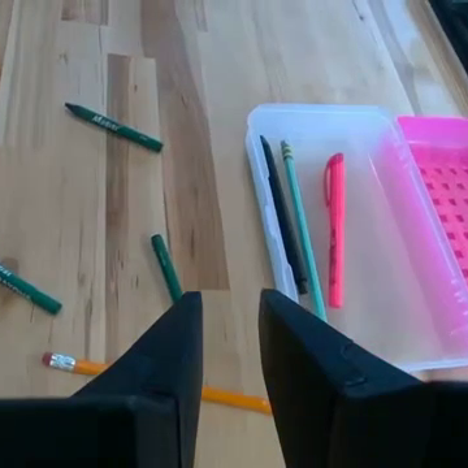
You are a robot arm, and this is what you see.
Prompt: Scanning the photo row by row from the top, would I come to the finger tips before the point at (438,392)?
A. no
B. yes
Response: B.

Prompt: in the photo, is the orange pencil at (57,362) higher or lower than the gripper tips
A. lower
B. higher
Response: A.

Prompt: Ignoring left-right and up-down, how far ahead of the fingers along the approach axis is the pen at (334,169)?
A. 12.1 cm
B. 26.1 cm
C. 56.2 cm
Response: B.

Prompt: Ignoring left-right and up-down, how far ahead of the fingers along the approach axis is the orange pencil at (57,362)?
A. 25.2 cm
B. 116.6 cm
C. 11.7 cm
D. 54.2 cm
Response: C.

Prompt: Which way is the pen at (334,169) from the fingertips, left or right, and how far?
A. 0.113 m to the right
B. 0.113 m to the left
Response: A.

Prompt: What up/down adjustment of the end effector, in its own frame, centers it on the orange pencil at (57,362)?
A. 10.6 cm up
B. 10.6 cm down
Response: B.

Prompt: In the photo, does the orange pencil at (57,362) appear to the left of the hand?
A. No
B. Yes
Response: B.

